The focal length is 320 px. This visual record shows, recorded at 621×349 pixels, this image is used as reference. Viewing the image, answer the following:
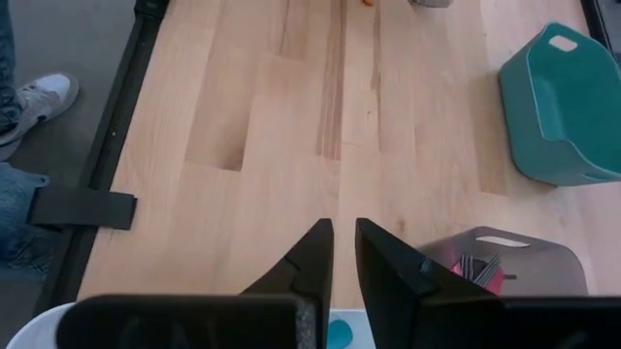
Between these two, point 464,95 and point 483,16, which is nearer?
point 464,95

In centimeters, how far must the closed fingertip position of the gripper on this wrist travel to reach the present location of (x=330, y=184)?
19.4

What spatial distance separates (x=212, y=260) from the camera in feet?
0.800

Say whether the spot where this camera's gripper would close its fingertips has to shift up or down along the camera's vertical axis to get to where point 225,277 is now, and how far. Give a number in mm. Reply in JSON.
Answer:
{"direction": "down", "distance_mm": 60}

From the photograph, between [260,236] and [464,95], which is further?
[464,95]

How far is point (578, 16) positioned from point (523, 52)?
14.23 inches

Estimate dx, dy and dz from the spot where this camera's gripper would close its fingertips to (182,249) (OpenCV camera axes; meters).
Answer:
(-0.109, 0.037, 0.129)

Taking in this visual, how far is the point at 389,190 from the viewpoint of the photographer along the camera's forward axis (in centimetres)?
32.8

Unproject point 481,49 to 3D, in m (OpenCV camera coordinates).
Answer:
(0.250, -0.188, 0.467)

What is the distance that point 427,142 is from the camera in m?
0.369

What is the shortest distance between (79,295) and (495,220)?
0.407 metres

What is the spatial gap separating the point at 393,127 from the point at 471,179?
11.8 centimetres

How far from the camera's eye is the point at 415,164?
352 millimetres

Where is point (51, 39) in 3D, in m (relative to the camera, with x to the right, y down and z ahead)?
(-0.779, -0.409, 0.933)

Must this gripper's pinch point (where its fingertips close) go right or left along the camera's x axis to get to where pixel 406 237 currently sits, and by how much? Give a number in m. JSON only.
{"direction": "right", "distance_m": 0.083}

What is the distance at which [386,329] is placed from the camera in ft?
0.248

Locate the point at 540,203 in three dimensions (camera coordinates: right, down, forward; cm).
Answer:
(30.1, 3.5, 41.6)

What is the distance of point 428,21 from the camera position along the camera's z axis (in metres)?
0.438

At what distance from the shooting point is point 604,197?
0.478m

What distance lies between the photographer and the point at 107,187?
231mm

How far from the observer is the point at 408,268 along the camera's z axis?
2.75 inches

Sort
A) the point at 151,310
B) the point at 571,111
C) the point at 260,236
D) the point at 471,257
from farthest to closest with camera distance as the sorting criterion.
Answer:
the point at 571,111
the point at 471,257
the point at 260,236
the point at 151,310

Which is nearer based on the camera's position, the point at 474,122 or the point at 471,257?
the point at 471,257

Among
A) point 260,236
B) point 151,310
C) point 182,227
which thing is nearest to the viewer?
point 151,310

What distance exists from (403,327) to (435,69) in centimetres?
41.2

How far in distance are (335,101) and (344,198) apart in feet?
0.344

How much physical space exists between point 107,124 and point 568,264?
0.410 m
